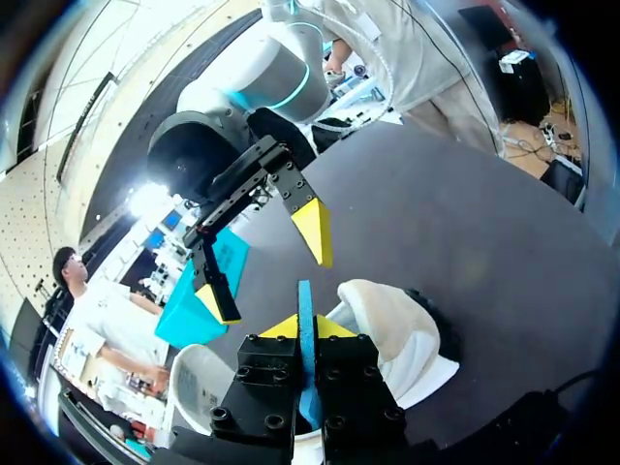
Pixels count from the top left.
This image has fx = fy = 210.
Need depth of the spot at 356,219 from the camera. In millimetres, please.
Looks like 361 mm.
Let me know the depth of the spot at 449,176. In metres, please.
Maybe 0.250 m.
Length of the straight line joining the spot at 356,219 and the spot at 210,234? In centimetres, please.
Approximately 25.6 cm.
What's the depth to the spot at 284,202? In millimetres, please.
About 133 mm.
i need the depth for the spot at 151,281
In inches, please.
Depth: 174.3 in.
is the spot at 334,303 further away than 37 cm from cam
No
